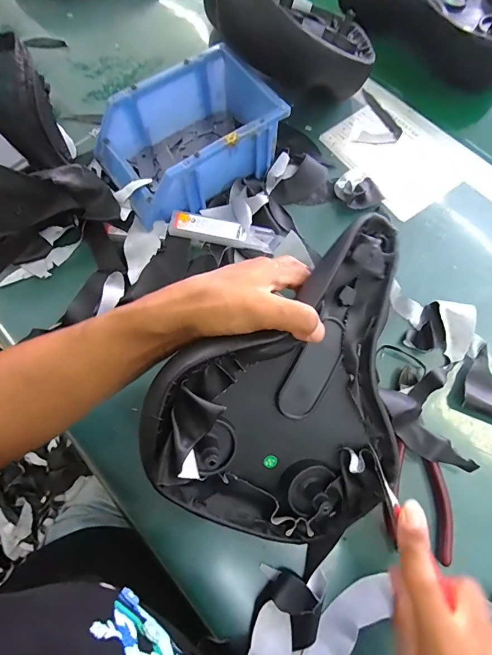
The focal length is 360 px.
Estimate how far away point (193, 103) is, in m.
0.352
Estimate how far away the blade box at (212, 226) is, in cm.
38.3
